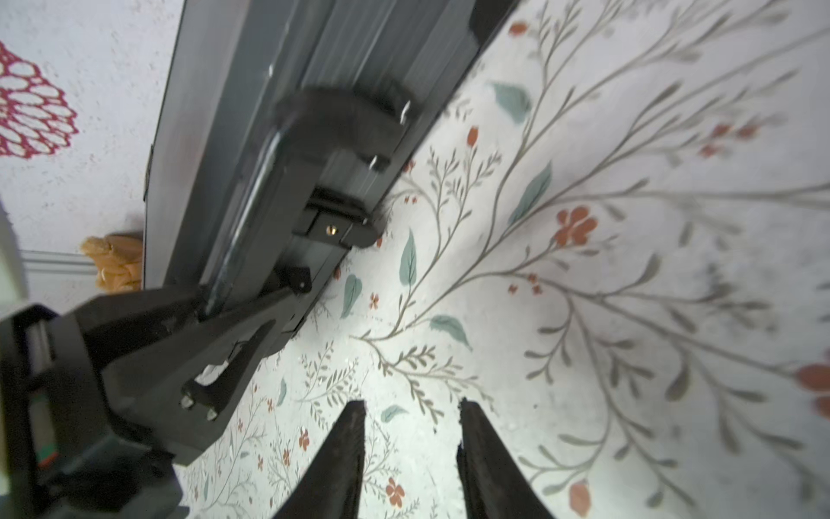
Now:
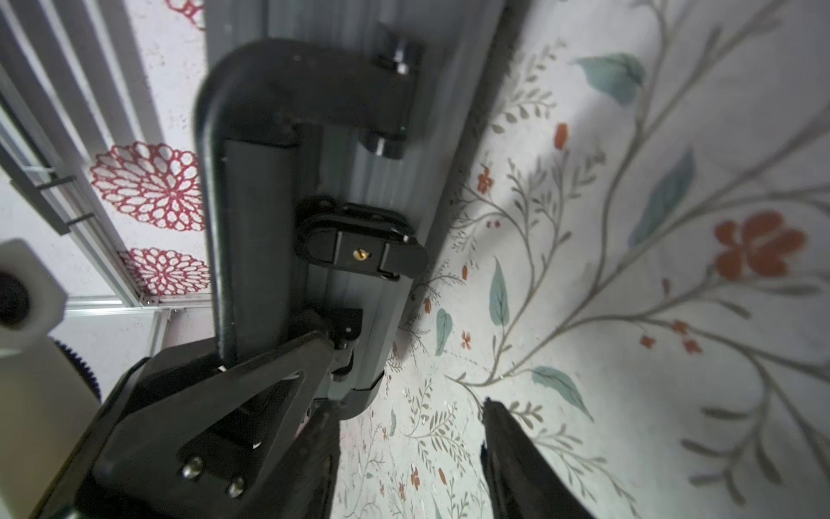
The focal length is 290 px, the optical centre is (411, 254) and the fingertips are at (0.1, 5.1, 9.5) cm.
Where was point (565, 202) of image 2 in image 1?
[469, 187]
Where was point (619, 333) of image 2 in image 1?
[496, 284]
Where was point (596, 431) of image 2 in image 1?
[473, 357]
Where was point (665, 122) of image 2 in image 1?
[539, 141]
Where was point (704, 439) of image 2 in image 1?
[537, 349]
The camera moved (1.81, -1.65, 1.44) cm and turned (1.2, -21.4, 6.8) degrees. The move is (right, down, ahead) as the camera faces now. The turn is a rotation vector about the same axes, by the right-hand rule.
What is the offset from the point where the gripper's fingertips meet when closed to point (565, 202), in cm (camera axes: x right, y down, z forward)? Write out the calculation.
Match in image 1: (469, 187)
Lens distortion: small
With the camera's turn undone = (469, 187) rotated by (-1.2, 21.4, -6.8) degrees = (586, 169)
Disparity in y = 169 − 202 = -33 px
Pixels from centre = 169 − 254 = -85 px
Depth = (focal length × move down − pixels from centre × move ahead) / disparity = (290 × (-1.65) − (-85) × 1.44) / (-33) = (-478.5 − (-122.4)) / (-33) = -356.1 / (-33) = 10.8 cm
Right of the camera = (x − centre x) × depth / focal length = (565 − 411) × 10.8 / 290 = 5.7 cm
Down from the camera = (y − centre y) × depth / focal length = (202 − 254) × 10.8 / 290 = -1.9 cm
From the fingertips = (right, down, depth) − fingertips = (5.7, -1.9, 10.8) − (0.1, 5.1, 9.5) = (5.6, -7.0, 1.3) cm
Would closing now pinch that exact spot? no
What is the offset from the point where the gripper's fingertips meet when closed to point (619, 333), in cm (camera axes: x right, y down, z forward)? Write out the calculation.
Match in image 1: (496, 284)
Lens distortion: small
With the camera's turn undone = (496, 284) rotated by (-1.2, 21.4, -6.8) degrees = (640, 277)
Disparity in y = 277 − 333 = -56 px
Pixels from centre = 277 − 254 = 23 px
Depth = (focal length × move down − pixels from centre × move ahead) / disparity = (290 × (-1.65) − 23 × 1.44) / (-56) = (-478.5 − 33.12) / (-56) = -511.62 / (-56) = 9.1 cm
Right of the camera ≈ 6.5 cm
Down from the camera ≈ 2.3 cm
From the fingertips = (right, down, depth) − fingertips = (6.5, 2.3, 9.1) − (0.1, 5.1, 9.5) = (6.4, -2.8, -0.4) cm
Would closing now pinch that exact spot? no
